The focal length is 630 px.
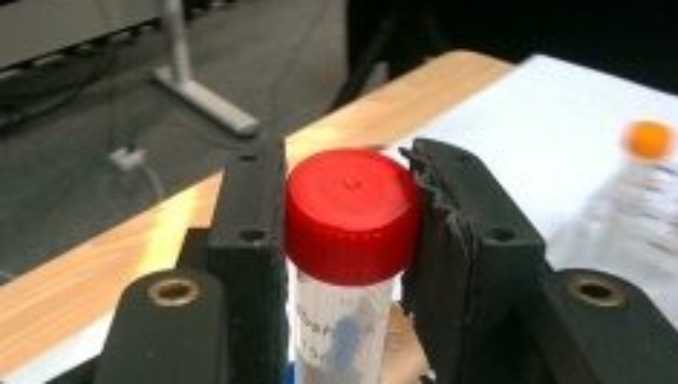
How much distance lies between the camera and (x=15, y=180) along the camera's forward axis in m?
1.55

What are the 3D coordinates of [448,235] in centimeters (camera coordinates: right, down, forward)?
(1.4, 0.5, 8.1)

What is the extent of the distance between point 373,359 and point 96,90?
2.02m

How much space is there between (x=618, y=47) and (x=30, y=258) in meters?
1.25

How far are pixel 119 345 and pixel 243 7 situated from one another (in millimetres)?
2573

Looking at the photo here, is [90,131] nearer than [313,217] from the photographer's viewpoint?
No

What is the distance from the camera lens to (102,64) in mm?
2070

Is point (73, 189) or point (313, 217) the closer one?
point (313, 217)

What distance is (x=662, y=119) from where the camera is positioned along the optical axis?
0.57 metres

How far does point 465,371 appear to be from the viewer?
0.08 m

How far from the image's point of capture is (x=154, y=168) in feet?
5.23

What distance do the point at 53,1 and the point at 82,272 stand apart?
133.8cm

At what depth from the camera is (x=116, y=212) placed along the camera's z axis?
1453 millimetres

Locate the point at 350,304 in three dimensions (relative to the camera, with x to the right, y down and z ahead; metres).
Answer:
(0.001, 0.016, 0.091)

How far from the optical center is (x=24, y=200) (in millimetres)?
1489

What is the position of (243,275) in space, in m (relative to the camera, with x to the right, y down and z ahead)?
(-0.011, 0.010, 0.074)

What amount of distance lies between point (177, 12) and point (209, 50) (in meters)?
0.42

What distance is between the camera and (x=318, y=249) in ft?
0.29

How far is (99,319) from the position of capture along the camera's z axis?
406 mm

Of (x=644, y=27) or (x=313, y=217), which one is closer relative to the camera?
(x=313, y=217)

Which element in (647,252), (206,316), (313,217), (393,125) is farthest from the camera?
(393,125)

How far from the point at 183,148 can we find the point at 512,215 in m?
1.65

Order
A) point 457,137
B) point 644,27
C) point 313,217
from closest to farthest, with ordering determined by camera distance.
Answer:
point 313,217, point 457,137, point 644,27
